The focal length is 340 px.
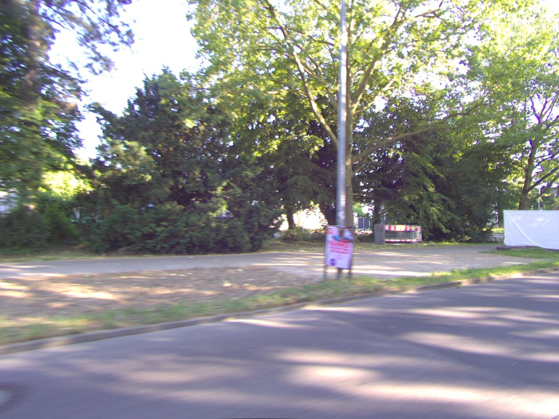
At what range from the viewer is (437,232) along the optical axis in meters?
25.0

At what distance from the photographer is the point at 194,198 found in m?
16.6

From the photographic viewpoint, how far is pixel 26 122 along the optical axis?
464 inches

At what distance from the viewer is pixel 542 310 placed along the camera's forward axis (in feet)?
21.8

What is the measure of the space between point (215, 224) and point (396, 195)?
18115mm

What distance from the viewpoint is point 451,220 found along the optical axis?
24.2m

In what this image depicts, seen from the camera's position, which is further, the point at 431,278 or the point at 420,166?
the point at 420,166

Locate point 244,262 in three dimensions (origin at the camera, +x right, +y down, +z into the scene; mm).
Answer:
(-1259, 1789, 12048)

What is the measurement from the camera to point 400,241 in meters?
20.3

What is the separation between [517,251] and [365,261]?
991 cm

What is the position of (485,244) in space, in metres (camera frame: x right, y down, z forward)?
(13.02, 2.17, 22.44)

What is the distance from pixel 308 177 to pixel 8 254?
48.3 feet

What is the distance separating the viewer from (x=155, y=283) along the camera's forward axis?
849cm

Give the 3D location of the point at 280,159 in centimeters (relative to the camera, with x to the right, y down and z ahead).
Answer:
(5, -279, 2018)

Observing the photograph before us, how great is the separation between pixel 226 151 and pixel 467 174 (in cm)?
1723

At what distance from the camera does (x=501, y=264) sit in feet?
41.2

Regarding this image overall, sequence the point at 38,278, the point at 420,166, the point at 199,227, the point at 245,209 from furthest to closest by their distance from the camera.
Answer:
the point at 420,166, the point at 245,209, the point at 199,227, the point at 38,278

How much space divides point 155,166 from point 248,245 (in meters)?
5.91

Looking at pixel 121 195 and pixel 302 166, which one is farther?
pixel 302 166

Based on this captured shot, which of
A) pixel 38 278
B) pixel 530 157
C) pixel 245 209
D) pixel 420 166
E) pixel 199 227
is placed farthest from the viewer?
pixel 530 157

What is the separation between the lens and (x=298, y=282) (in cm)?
866

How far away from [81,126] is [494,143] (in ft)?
102

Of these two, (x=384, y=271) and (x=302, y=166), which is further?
(x=302, y=166)
